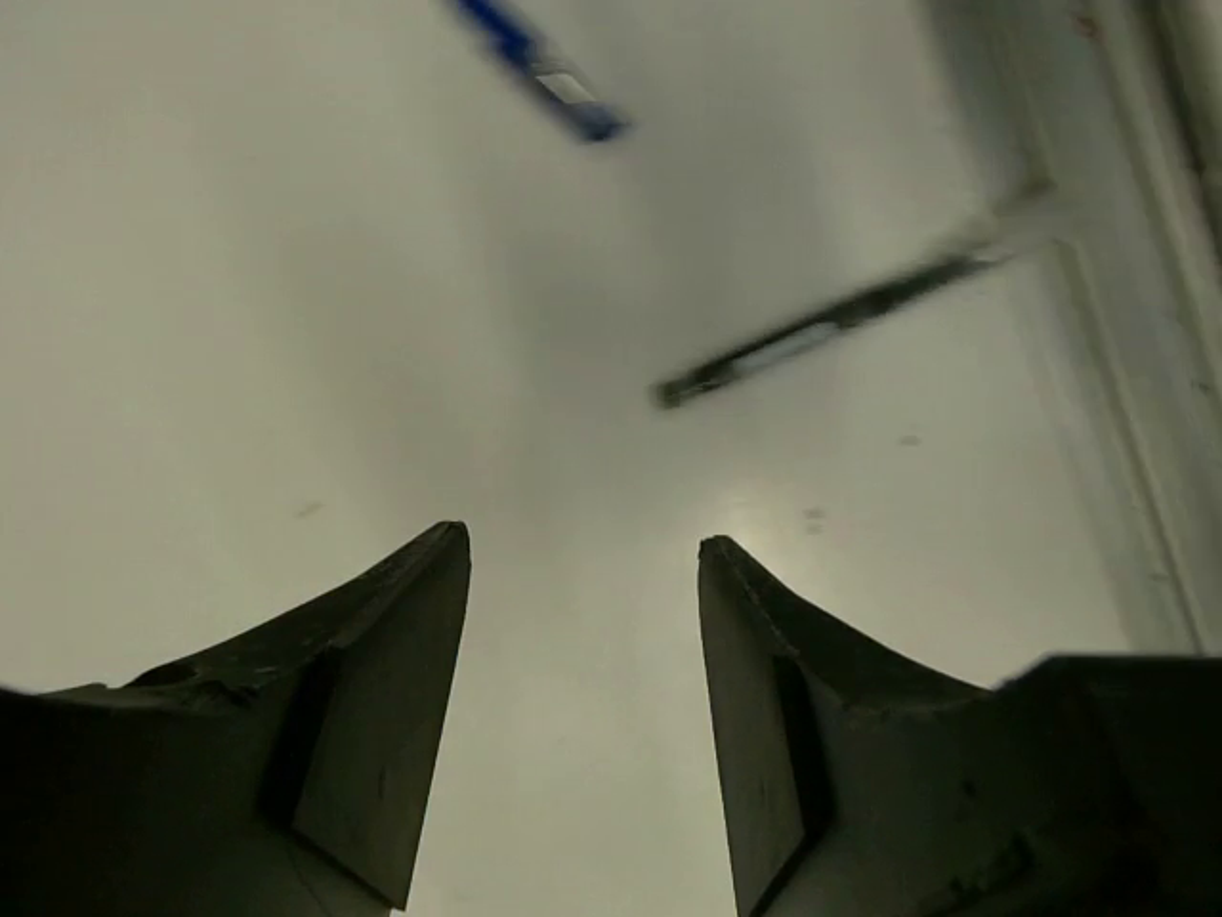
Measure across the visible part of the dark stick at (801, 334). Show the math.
Real size ≈ 11.0 cm
Edge pixels: (657, 400), (973, 256)
Apparent size = √((973 − 657)² + (400 − 256)²) = 347 px
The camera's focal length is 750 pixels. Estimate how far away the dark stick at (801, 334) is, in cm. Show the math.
Depth = focal length × real size ÷ apparent size = 750 × 11.0 ÷ 347 = 23.8 cm
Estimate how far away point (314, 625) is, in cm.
9.4
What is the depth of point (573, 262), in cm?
25.0
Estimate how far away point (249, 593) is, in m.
0.290
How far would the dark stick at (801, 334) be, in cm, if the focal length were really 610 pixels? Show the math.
Depth = focal length × real size ÷ apparent size = 610 × 11.0 ÷ 347 = 19.3 cm
